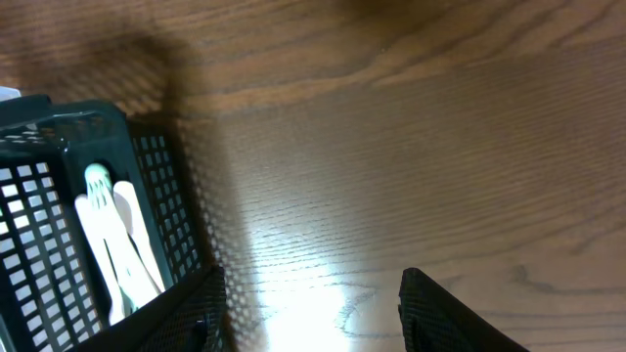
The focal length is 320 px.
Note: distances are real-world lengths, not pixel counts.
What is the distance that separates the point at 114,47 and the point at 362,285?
0.986 ft

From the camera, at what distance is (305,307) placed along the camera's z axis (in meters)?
0.299

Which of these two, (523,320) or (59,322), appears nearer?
(59,322)

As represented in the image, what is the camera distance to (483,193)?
0.899ft

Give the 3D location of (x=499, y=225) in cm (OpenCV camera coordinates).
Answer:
(16.7, 4.5, 27.8)

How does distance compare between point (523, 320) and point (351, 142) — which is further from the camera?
point (523, 320)

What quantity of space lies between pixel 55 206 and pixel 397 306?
312 millimetres

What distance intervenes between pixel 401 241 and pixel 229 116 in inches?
7.35

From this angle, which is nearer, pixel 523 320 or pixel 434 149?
pixel 434 149

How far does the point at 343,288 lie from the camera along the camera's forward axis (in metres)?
0.294

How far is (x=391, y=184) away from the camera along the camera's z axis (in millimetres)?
276

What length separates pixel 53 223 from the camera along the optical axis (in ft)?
0.851

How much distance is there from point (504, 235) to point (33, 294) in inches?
15.09

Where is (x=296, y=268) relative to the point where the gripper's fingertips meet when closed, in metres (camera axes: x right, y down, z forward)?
(-0.012, 0.052, 0.198)

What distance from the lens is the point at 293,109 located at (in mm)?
269

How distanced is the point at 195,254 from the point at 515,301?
0.957 feet

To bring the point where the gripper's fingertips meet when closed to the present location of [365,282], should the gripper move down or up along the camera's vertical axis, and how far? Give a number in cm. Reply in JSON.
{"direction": "down", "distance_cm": 6.4}

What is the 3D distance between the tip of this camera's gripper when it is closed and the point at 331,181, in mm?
186

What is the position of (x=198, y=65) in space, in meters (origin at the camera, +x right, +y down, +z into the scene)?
(-0.094, -0.092, 0.266)

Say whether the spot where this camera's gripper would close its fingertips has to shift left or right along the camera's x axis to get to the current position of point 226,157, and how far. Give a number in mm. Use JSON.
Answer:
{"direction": "left", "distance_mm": 73}

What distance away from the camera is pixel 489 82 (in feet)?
0.849

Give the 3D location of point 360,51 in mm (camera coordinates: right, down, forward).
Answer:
(41, -101, 259)

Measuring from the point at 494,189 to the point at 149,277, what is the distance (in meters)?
0.315

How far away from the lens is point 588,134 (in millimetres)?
262

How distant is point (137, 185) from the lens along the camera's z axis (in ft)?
0.635
